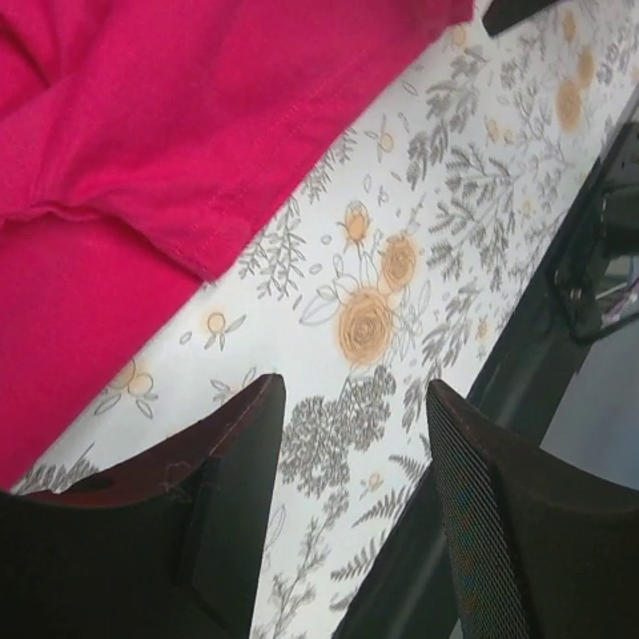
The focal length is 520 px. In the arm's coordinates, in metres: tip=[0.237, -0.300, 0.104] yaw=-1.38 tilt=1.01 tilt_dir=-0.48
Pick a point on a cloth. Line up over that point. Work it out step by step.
Cloth: at (128, 136)
Going straight down, the gripper lands at: (194, 343)
Offset right in the picture: about -0.030 m
Offset up in the picture: about 0.075 m
Picture right, in the arm's axes = (cos(yaw), sin(yaw)) = (cos(-1.38), sin(-1.38)) = (0.190, -0.982)
Picture up, in the arm's axes = (-sin(yaw), cos(yaw)) = (0.982, 0.190)
Move = offset right * picture right + offset up * picture up = -0.030 * (0.190, -0.982) + 0.075 * (0.982, 0.190) = (0.068, 0.044) m
Target = tip + move = (0.237, -0.300) + (0.068, 0.044) = (0.305, -0.256) m
Length of the move = sqrt(0.068^2 + 0.044^2) = 0.081 m
Already lined up (within 0.02 m)? 0.081 >= 0.02, so no
